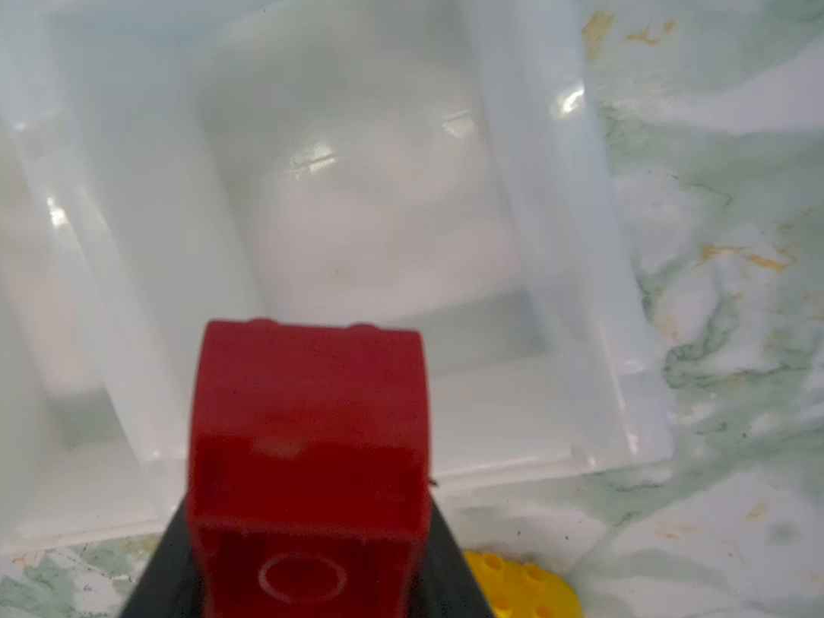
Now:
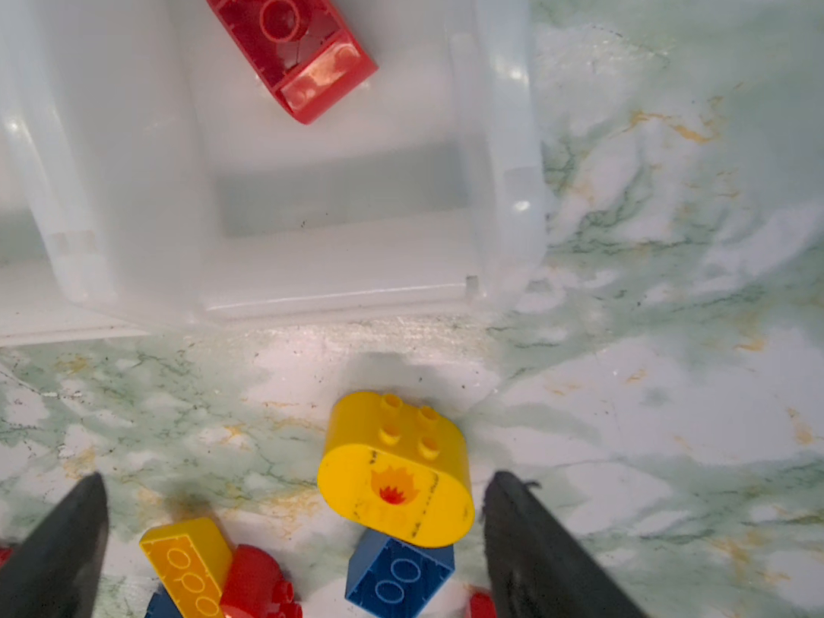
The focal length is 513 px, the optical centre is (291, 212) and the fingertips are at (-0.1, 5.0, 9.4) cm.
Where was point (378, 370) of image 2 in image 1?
[472, 527]
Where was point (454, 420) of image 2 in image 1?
[563, 576]
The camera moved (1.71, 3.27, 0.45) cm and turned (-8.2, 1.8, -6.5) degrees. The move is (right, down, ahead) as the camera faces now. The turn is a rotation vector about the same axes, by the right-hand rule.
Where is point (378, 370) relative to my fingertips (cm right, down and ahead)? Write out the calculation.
Match in image 1: (472, 527)
Lens distortion: small, but non-square pixels can throw off triangulation
Estimated depth ≈ 22.6 cm
Right of the camera ≈ 3.8 cm
Down from the camera ≈ 6.5 cm
Offset = (right, down, depth) − fingertips = (3.8, 6.5, 22.6) − (-0.1, 5.0, 9.4) = (3.9, 1.5, 13.2) cm
Between the fingers? no
